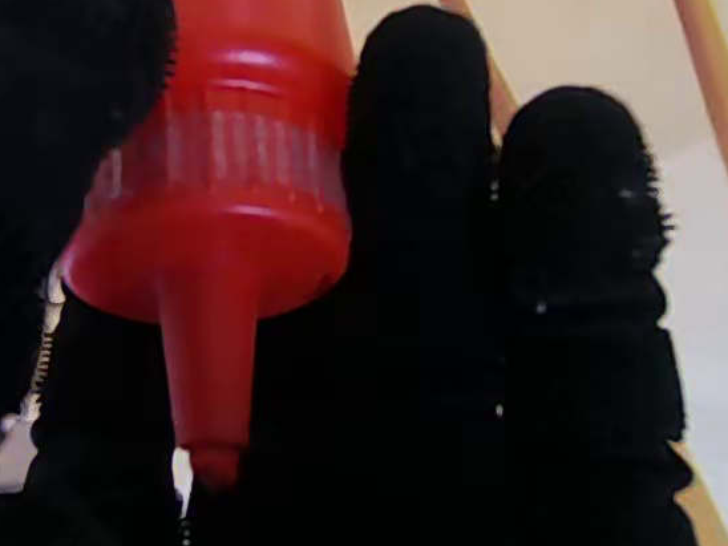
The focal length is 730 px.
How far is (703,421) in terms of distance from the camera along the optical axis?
259 millimetres

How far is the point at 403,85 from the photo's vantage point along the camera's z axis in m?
0.10

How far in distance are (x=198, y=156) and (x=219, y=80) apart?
0.01 meters

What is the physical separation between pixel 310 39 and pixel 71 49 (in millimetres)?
47

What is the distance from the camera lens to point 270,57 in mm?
100

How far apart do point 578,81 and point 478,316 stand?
23.0 centimetres

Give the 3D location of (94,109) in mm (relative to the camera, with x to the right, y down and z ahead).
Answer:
(-26, -16, 67)

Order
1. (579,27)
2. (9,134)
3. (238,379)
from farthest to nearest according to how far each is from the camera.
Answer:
(579,27)
(238,379)
(9,134)

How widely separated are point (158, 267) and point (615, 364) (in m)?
0.06

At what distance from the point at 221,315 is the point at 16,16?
0.05 metres

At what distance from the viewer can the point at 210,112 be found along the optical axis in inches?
3.70

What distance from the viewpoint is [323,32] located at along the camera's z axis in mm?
108

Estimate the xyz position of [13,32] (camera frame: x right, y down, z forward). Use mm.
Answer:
(-32, -22, 62)

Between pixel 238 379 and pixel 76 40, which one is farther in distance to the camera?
pixel 238 379

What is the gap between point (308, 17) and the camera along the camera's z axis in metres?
0.11

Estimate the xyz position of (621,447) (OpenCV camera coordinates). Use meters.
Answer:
(0.033, 0.023, 0.104)

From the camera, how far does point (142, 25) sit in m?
0.07

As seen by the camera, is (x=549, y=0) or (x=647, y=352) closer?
(x=647, y=352)

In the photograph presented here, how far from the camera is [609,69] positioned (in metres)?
0.30

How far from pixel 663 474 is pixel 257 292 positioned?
0.196 ft

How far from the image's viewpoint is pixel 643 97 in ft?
0.95

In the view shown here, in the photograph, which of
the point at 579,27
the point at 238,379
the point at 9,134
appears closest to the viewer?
the point at 9,134

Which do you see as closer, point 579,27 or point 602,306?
point 602,306
